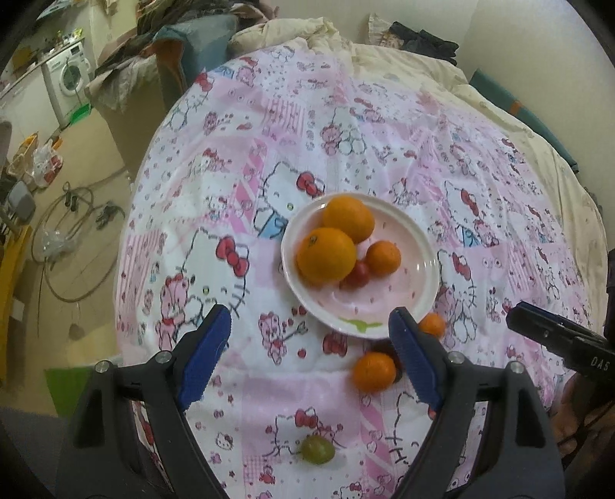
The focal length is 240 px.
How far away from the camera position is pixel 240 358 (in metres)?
0.194

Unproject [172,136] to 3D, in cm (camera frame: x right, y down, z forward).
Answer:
(-22.1, -17.8, 30.6)

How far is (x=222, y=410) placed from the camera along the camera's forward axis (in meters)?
0.164

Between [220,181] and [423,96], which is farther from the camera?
[423,96]

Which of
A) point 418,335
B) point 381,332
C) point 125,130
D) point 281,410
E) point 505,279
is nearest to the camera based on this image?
point 418,335

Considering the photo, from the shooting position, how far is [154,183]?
0.967ft

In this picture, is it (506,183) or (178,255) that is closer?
(178,255)

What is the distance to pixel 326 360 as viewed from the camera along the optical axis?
0.222 meters

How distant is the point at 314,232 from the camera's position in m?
0.249

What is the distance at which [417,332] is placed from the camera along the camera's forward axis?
0.088 m

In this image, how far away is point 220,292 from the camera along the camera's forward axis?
21.7cm

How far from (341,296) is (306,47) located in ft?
2.559

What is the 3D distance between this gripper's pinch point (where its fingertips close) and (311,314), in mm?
98

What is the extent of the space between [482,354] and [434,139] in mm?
469

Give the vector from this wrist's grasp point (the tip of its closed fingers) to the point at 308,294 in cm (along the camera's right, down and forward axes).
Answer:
(-0.1, 1.6, 11.2)

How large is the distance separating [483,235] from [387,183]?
0.206 m

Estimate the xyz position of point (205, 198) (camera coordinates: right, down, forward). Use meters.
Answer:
(-0.125, -0.058, 0.264)

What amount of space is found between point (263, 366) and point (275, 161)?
274 mm

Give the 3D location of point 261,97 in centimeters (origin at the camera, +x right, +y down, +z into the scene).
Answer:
(-9.2, -29.1, 39.2)

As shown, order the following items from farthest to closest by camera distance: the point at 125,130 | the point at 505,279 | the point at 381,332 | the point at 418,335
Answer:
the point at 125,130 > the point at 505,279 > the point at 381,332 > the point at 418,335

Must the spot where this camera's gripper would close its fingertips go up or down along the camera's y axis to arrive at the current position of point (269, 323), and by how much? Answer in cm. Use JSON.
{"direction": "down", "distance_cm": 4.2}

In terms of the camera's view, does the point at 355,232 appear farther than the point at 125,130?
No

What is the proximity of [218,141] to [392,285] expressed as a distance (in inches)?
12.84

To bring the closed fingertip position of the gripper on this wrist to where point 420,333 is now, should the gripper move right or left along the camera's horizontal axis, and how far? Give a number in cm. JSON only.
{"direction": "right", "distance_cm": 4.7}

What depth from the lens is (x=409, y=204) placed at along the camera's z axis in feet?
1.171

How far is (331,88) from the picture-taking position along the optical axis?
44.9 centimetres

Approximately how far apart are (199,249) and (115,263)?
2.506ft
